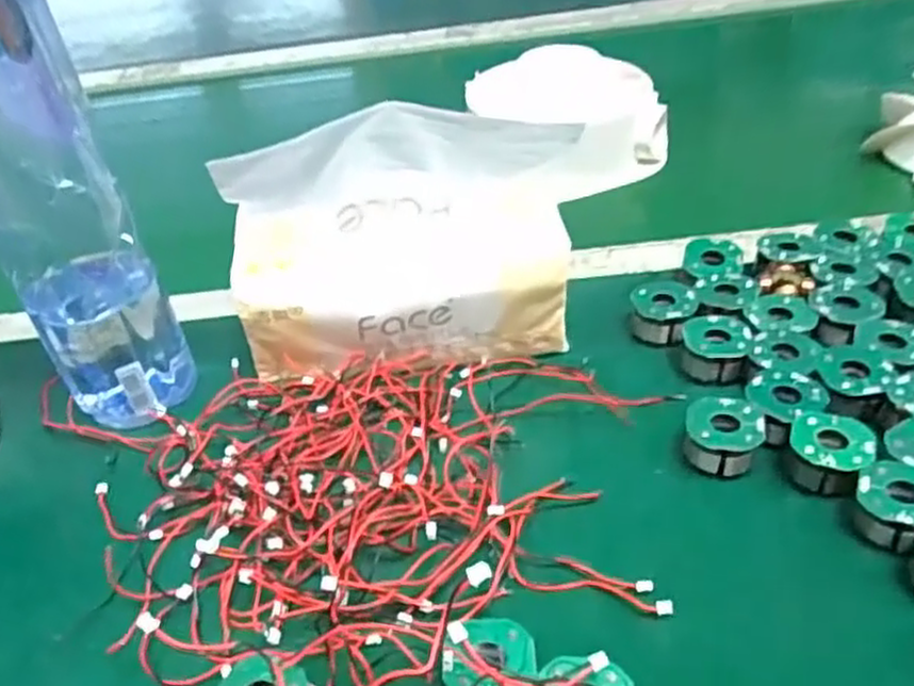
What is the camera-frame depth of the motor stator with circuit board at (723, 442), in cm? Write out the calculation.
Opposite edges: (683, 437), (765, 437)
Actual span across the view ≈ 3.5 cm
Span in pixels = 765 − 683 = 82 px
Focal length ≈ 780 px
Depth = focal length × actual span / span in pixels = 780 × 3.5 / 82 = 33.3 cm
